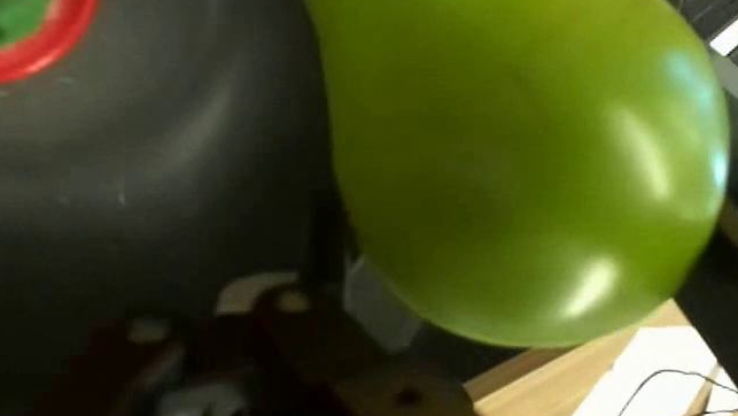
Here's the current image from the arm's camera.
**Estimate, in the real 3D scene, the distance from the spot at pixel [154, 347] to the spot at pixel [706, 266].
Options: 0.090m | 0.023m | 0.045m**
0.090m

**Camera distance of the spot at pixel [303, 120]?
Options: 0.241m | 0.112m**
0.241m

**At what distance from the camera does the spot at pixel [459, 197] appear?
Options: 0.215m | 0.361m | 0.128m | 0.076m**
0.128m

